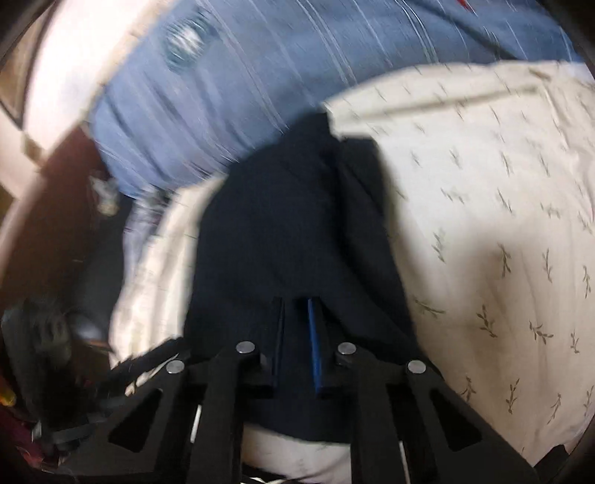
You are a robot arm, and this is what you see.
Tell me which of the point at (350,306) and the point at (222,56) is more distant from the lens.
The point at (222,56) is farther.

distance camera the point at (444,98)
I'd estimate 21.3 centimeters.

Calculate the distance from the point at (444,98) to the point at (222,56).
Roughly 39.8 centimeters.

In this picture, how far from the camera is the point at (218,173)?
Close to 49.8 centimeters.

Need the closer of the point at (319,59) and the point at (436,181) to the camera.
The point at (436,181) is the nearer one.

